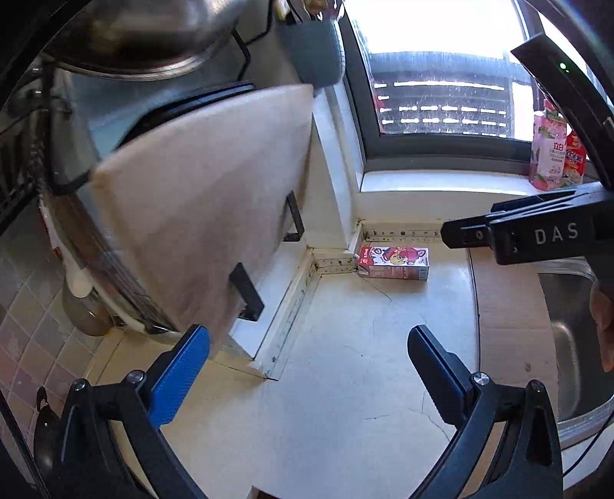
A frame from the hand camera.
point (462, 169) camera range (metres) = 0.433
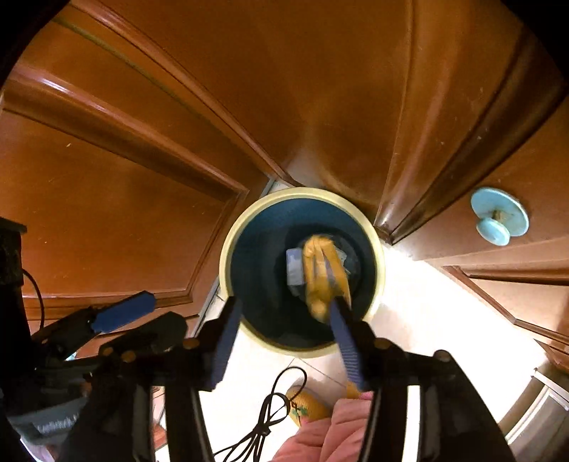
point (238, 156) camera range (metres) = 0.366
